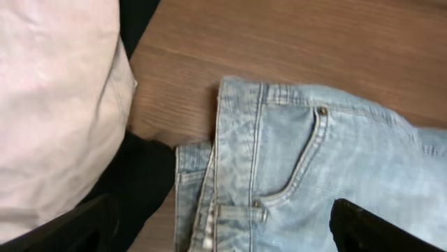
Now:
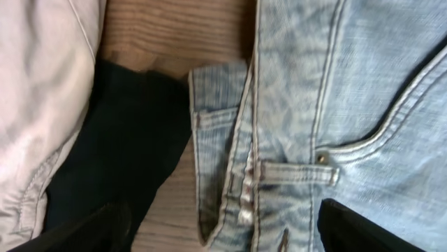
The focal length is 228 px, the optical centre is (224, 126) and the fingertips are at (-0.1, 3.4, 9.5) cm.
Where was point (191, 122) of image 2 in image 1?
[175, 178]
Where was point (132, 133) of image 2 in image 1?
[136, 179]
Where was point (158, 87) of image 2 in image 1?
[157, 150]
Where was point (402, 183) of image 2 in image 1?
[302, 220]
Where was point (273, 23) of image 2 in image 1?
[224, 126]
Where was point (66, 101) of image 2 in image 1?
[102, 153]
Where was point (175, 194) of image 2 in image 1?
[158, 227]
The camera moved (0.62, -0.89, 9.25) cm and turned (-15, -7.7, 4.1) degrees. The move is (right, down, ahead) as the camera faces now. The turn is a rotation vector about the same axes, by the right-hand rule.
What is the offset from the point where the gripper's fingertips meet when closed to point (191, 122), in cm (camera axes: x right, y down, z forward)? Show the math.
In image 1: (175, 178)
Lens distortion: small, but the point shifts too little to triangulate reliably
Estimated depth ≈ 15.7 cm
Right of the camera = (x − centre x) × depth ÷ focal length = (191 − 224) × 15.7 ÷ 228 = -2.3 cm
Down from the camera = (y − centre y) × depth ÷ focal length = (122 − 126) × 15.7 ÷ 228 = -0.3 cm
From the fingertips = (right, down, depth) − fingertips = (-2.3, -0.3, 15.7) − (-0.1, 3.4, 9.5) = (-2.2, -3.7, 6.2) cm
Between the fingers? no
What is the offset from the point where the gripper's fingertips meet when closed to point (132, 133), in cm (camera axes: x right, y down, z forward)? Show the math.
In image 1: (136, 179)
Lens distortion: small
Corrected for the turn = (136, 179) rotated by (15, 7.7, -4.1) degrees = (173, 122)
Shift in x = 173 − 132 = 41 px
Pixels from centre = 173 − 224 = -51 px
Depth = (focal length × move right − pixels from centre × move ahead) ÷ shift = (228 × 0.62 − (-51) × 9.25) ÷ 41 = (141.36 − (-471.75)) ÷ 41 = 613.11 ÷ 41 = 15.0 cm
Right of the camera = (x − centre x) × depth ÷ focal length = (132 − 224) × 15.0 ÷ 228 = -6.1 cm
Down from the camera = (y − centre y) × depth ÷ focal length = (133 − 126) × 15.0 ÷ 228 = 0.5 cm
From the fingertips = (right, down, depth) − fingertips = (-6.1, 0.5, 15.0) − (-0.1, 3.4, 9.5) = (-6.0, -2.9, 5.5) cm
Between the fingers? no
